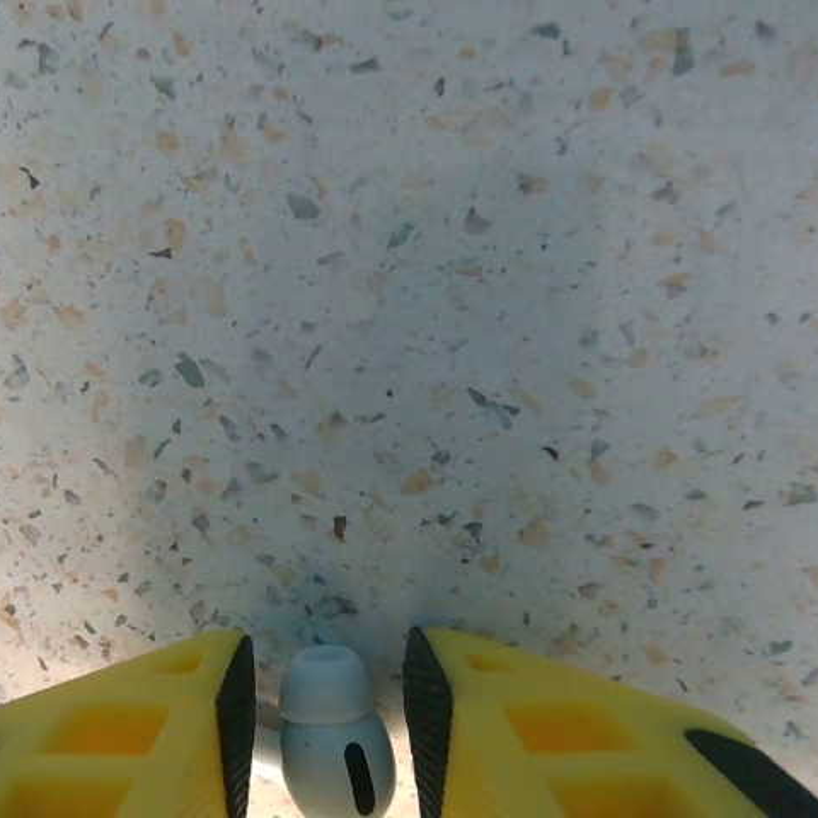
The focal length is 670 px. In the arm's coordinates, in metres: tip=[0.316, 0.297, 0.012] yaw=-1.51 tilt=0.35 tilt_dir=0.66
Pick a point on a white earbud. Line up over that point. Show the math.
White earbud: pixel (334, 737)
Where the gripper would land: (331, 663)
Gap right in the picture ≈ 0.003 m
Gap up in the picture ≈ -0.003 m
Picture right, in the arm's axes = (cos(yaw), sin(yaw)) = (cos(-1.51), sin(-1.51)) = (0.061, -0.998)
Picture up, in the arm's axes = (-sin(yaw), cos(yaw)) = (0.998, 0.061)
Move = gap right × picture right + gap up × picture up = 0.003 × (0.061, -0.998) + (-0.003) × (0.998, 0.061) = (-0.003, -0.003) m
New position = tip + move = (0.316, 0.297) + (-0.003, -0.003) = (0.313, 0.294) m
Distance to move = √((-0.003)² + (-0.003)²) = 0.004 m
Lined up to begin with (within 0.02 m)? 0.004 < 0.02, so yes
